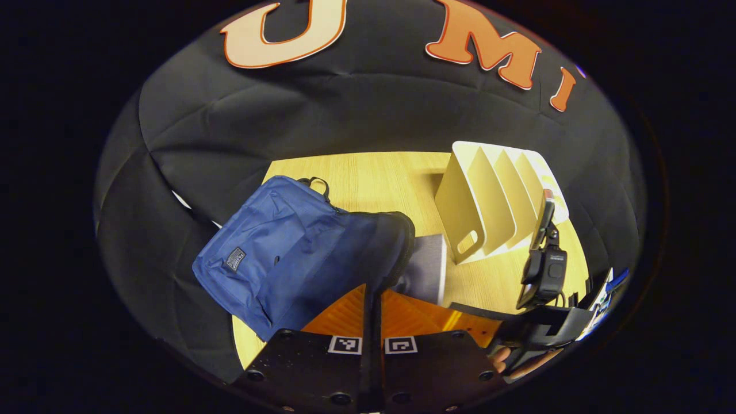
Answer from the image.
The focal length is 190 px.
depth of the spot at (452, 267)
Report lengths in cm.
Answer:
36.4
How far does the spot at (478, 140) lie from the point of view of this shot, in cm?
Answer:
50.7
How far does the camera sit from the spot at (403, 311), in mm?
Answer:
97
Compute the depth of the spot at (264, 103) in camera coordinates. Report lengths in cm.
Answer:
32.6
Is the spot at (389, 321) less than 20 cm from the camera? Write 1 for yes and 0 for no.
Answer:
1
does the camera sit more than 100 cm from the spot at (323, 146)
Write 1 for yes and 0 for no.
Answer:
0
